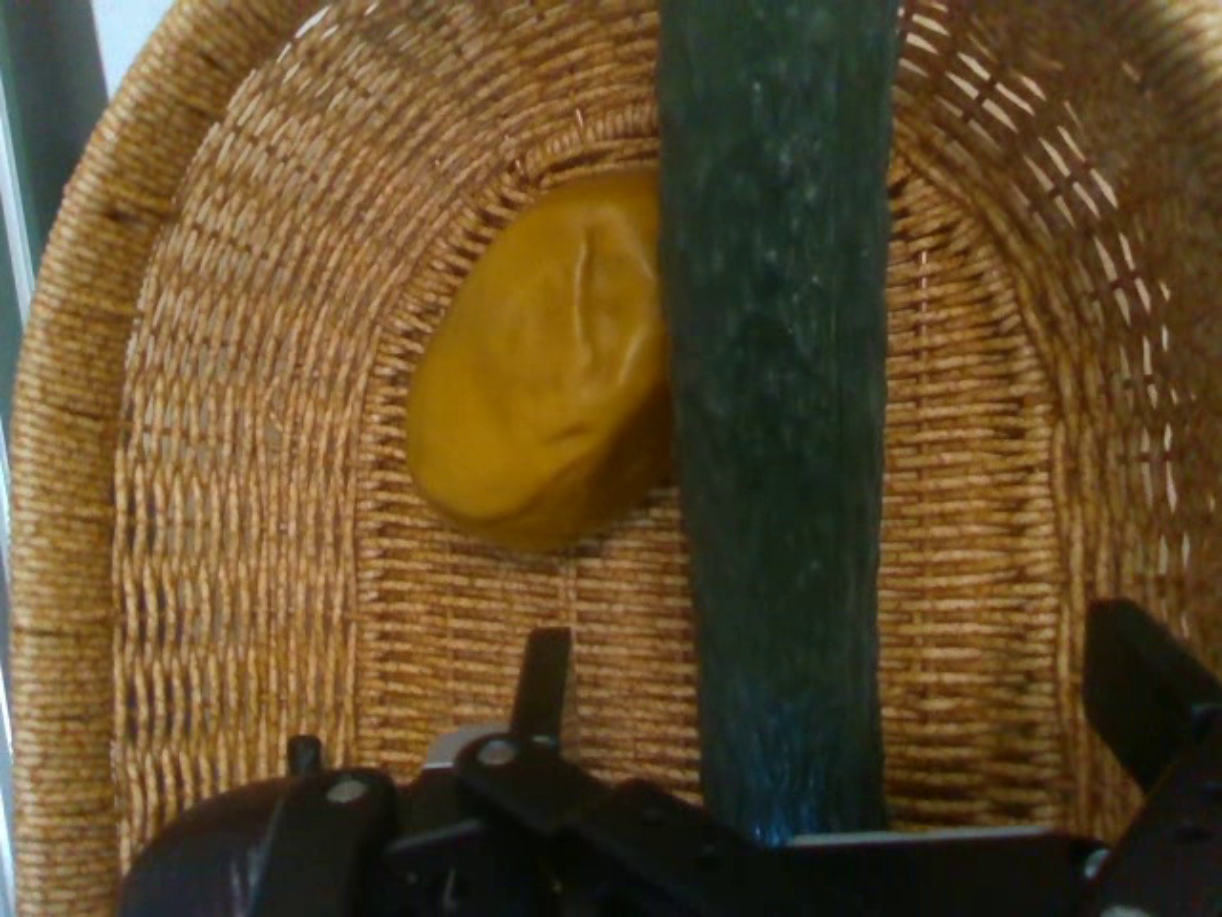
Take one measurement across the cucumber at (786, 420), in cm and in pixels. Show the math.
Physical span ≈ 3.6 cm
Opposite edges: (675, 419), (885, 422)
Apparent span = √((885 - 675)² + (422 - 419)²) = 210 px
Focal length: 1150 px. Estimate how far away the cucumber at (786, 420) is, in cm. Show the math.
Distance from the camera = focal length × physical span / apparent span = 1150 × 3.6 / 210 = 19.7 cm
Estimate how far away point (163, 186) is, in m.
0.26
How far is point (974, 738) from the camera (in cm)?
24.0
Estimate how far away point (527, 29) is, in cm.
27.1
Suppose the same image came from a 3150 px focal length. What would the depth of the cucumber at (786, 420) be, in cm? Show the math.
Distance from the camera = focal length × physical span / apparent span = 3150 × 3.6 / 210 = 54.0 cm
